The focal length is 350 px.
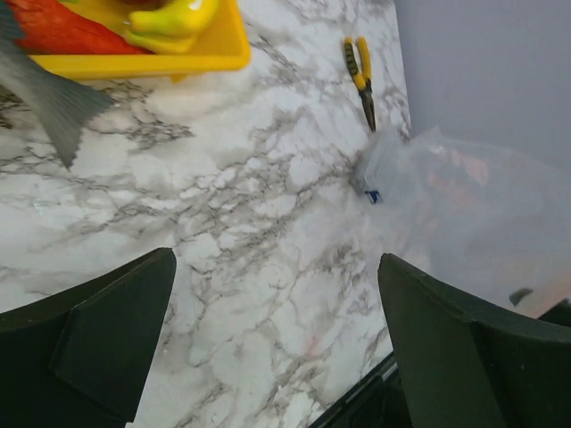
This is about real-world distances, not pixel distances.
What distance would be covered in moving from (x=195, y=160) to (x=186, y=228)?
7.1cm

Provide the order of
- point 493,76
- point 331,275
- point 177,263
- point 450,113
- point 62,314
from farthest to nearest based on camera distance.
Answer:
point 450,113, point 493,76, point 331,275, point 177,263, point 62,314

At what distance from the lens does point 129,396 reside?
0.361 ft

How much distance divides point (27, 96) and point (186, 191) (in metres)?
0.169

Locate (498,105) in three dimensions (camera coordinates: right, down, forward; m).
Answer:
(0.411, -0.220, 0.676)

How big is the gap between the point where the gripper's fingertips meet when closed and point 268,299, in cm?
28.0

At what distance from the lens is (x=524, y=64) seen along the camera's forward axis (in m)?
0.639

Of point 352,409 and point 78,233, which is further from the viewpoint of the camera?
point 352,409

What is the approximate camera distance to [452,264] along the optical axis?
0.775 metres

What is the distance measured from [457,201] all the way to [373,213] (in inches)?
10.74

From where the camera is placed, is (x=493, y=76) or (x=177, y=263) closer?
(x=177, y=263)

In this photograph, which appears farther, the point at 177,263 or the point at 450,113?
the point at 450,113

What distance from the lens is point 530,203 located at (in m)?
0.665

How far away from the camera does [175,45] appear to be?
0.298 meters

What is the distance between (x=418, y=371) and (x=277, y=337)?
13.40 inches

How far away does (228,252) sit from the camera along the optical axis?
380 millimetres

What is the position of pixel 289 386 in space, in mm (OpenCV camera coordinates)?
(2, 209, 432)

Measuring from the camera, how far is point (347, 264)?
54.3 centimetres

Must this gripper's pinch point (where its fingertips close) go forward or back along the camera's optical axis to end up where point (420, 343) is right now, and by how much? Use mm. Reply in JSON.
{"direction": "back", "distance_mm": 49}

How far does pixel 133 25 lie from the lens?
0.857ft

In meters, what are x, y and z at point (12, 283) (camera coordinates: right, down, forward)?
(-0.193, 0.046, 0.242)

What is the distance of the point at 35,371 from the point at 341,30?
0.631 metres

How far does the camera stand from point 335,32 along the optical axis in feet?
1.856

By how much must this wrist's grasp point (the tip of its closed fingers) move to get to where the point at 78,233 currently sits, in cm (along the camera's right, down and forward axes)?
(-15.9, -0.7, 12.5)

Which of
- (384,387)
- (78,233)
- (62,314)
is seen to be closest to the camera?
(62,314)

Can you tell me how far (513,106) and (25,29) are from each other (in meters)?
0.748

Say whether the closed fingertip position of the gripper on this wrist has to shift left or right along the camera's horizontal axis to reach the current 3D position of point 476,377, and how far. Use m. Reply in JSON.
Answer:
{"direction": "right", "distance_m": 0.045}
